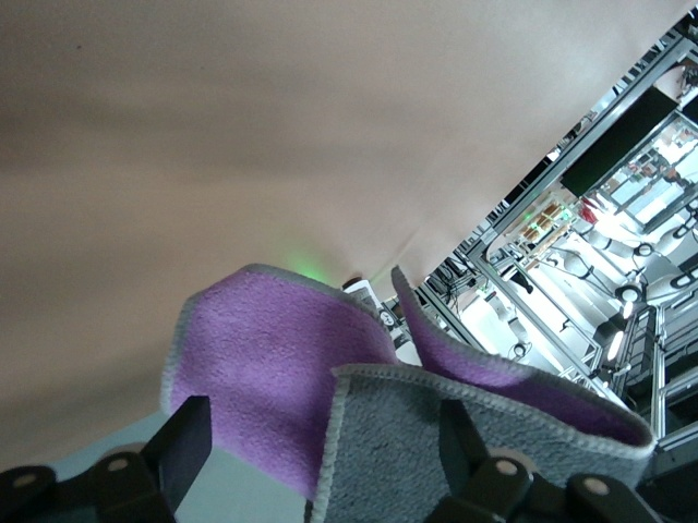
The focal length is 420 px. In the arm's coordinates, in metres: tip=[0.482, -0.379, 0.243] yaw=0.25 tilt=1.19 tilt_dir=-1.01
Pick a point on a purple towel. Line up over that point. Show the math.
Purple towel: pixel (263, 337)
Spot straight below the gripper: (325, 425)
Error right in the picture ≈ 0.001 m
Error up in the picture ≈ -0.008 m (measured parallel to the ground, though from here the point appears above the landing spot)
Picture right, in the arm's axes = (cos(yaw), sin(yaw)) = (cos(0.25), sin(0.25)) = (0.969, 0.247)
Picture up, in the arm's axes = (-sin(yaw), cos(yaw)) = (-0.247, 0.969)
Move = error right × picture right + error up × picture up = 0.001 × (0.969, 0.247) + (-0.008) × (-0.247, 0.969) = (0.003, -0.008) m
Goal = tip + move = (0.482, -0.379) + (0.003, -0.008) = (0.485, -0.387) m
Length of the move = √(0.003² + (-0.008)²) = 0.009 m
Lined up to begin with (within 0.02 m)? 0.009 < 0.02, so yes
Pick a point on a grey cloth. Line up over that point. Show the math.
Grey cloth: pixel (382, 473)
Spot straight below the gripper: (325, 425)
Error right in the picture ≈ 0.007 m
Error up in the picture ≈ -0.007 m
Picture right, in the arm's axes = (cos(yaw), sin(yaw)) = (cos(0.25), sin(0.25)) = (0.969, 0.247)
Picture up, in the arm's axes = (-sin(yaw), cos(yaw)) = (-0.247, 0.969)
Move = error right × picture right + error up × picture up = 0.007 × (0.969, 0.247) + (-0.007) × (-0.247, 0.969) = (0.009, -0.005) m
Goal = tip + move = (0.482, -0.379) + (0.009, -0.005) = (0.491, -0.384) m
Length of the move = √(0.009² + (-0.005)²) = 0.010 m
Lined up to begin with (within 0.02 m)? 0.010 < 0.02, so yes
